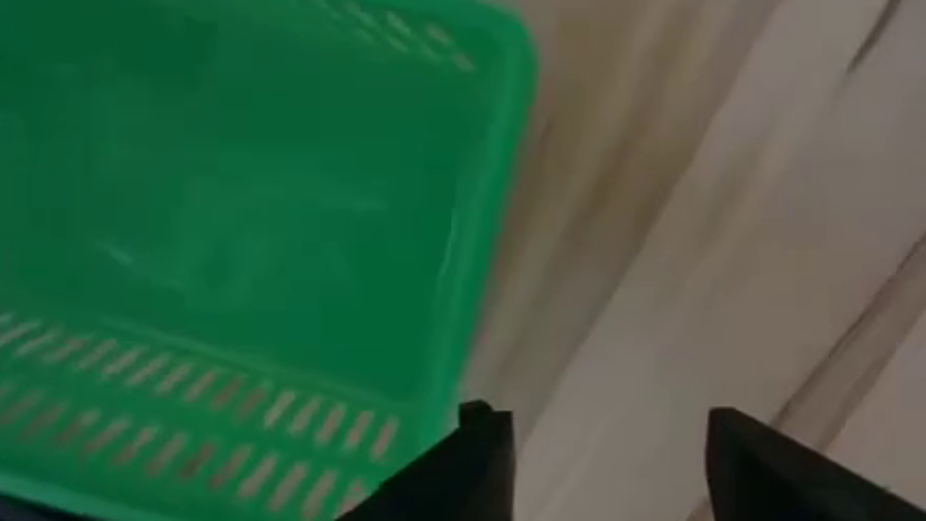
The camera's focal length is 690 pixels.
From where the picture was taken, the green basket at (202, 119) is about 16 cm away.
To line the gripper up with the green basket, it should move 9 cm left and 5 cm up.
